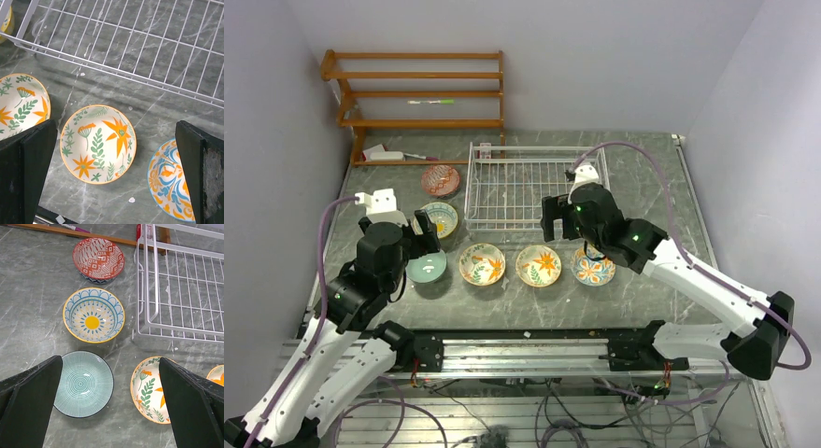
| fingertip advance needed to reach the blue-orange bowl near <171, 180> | 27 millimetres |
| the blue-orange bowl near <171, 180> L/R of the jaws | right |
